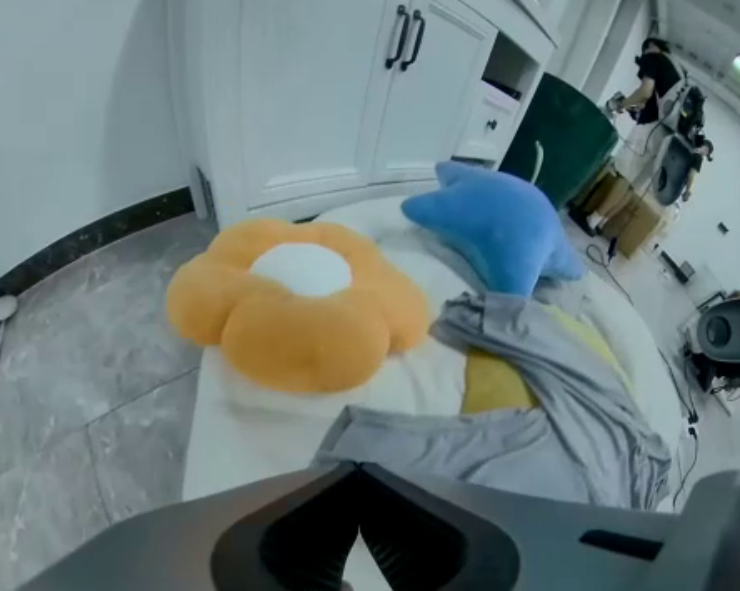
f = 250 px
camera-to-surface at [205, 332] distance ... 19.9 cm
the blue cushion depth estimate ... 37.9 cm
